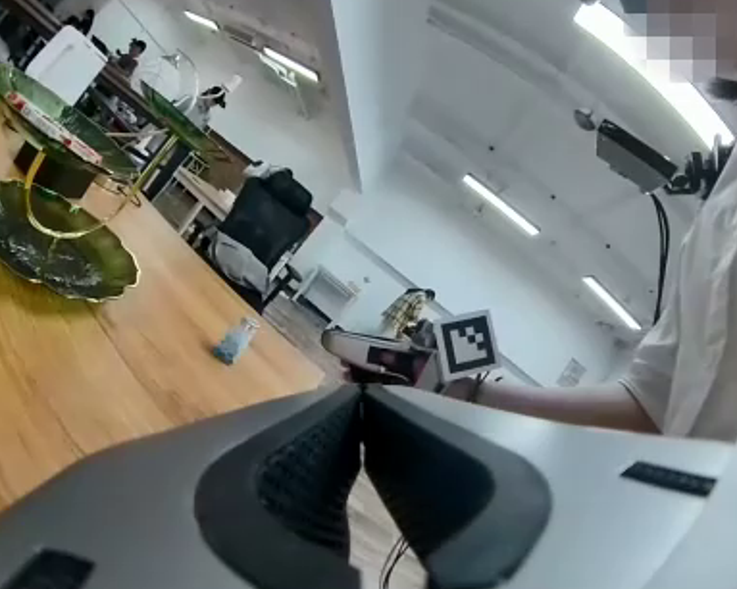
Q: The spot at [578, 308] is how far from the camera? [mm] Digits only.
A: 4886
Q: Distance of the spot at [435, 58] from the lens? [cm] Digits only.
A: 261.8
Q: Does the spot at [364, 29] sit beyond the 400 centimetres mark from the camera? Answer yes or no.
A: No
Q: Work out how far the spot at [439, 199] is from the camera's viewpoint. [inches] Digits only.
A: 187.7
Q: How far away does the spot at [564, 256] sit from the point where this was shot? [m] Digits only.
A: 4.439
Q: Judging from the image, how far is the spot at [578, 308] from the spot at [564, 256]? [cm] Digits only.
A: 117.4
